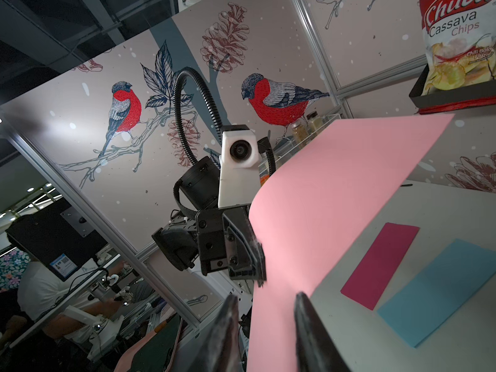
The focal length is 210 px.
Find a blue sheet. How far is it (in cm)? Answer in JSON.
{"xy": [418, 309], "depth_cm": 49.5}
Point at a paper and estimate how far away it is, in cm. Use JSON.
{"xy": [366, 283], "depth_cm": 61.5}
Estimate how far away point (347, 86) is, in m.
0.853
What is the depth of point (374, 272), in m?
0.628
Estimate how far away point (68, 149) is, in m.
0.659
